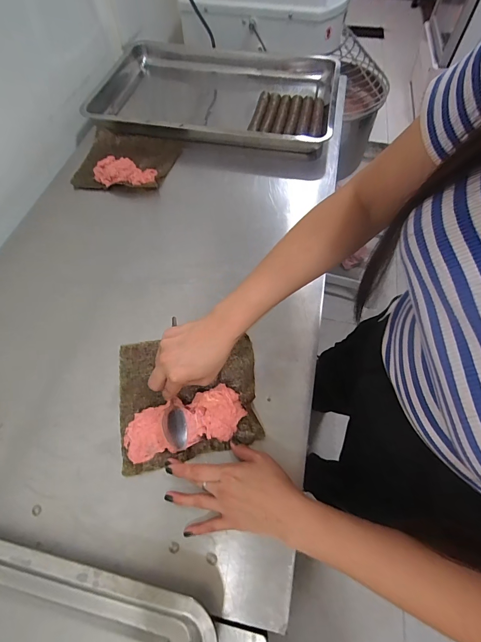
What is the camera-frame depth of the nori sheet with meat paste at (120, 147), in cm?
73.1
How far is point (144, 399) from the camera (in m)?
0.449
